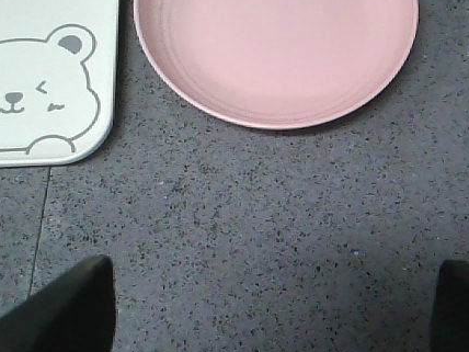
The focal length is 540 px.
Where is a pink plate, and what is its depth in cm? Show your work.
Location: (277, 21)
Edge pixels: (136, 23), (416, 23)
Size in pixels = 416 - 136 = 280 px
Actual size ≈ 19.4 cm
Depth = focal length · actual size / size in pixels = 540 · 19.4 / 280 = 37.4 cm
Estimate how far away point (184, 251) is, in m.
0.345
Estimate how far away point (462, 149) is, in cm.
37.5
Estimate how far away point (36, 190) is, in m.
0.357
